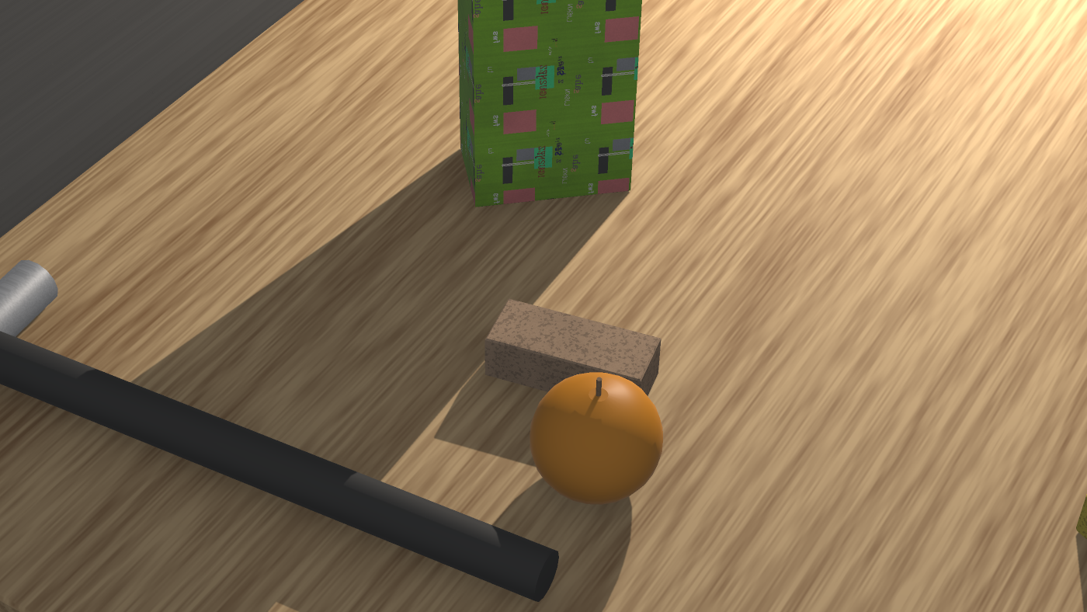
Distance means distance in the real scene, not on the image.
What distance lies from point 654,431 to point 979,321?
0.731 feet

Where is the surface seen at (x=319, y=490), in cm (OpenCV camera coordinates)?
(-10.4, 8.6, 86.8)

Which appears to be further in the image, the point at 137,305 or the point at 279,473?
the point at 137,305

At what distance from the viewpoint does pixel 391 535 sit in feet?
2.816

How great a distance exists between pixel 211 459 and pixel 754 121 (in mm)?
408

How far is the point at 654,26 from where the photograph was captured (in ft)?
3.904

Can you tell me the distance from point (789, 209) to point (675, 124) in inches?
3.86

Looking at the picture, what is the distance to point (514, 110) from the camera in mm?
1013

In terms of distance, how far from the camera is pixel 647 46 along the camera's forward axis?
117.4cm

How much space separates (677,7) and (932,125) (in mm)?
191

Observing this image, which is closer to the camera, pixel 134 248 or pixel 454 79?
pixel 134 248

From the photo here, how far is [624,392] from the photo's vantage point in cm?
86.9

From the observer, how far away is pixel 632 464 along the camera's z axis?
860 millimetres

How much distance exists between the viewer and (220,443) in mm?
886

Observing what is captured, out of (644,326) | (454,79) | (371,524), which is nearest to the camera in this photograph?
(371,524)

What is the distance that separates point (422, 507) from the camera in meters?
0.857

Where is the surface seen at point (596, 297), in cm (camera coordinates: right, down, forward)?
(2.8, -0.5, 100.1)

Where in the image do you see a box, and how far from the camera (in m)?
[565, 349], 0.934 m
